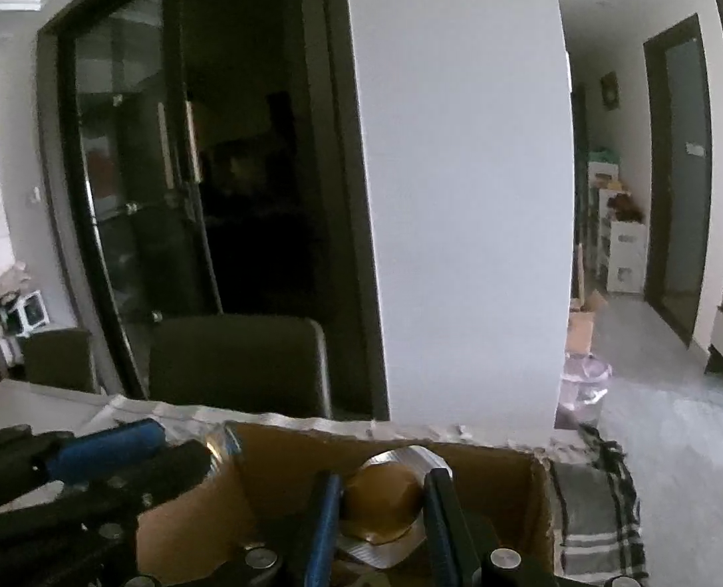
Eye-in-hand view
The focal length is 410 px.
Of the spot at (x=246, y=61) and the spot at (x=523, y=250), the one in front from the camera's view is the spot at (x=523, y=250).
The spot at (x=400, y=378) has a depth from the camera of 53.2 inches.
distance from the spot at (x=246, y=61) to the spot at (x=257, y=178) is roughly 18.3 inches
From where the picture was taken, the spot at (x=570, y=516) is about 12.2 inches away.
Looking at the spot at (x=374, y=216) and the spot at (x=257, y=178), the camera sits closer to the spot at (x=374, y=216).
Along the camera's viewing axis, the spot at (x=561, y=127) is 38.4 inches out.
Going straight from the spot at (x=570, y=516) to the spot at (x=400, y=378) covers 41.2 inches.
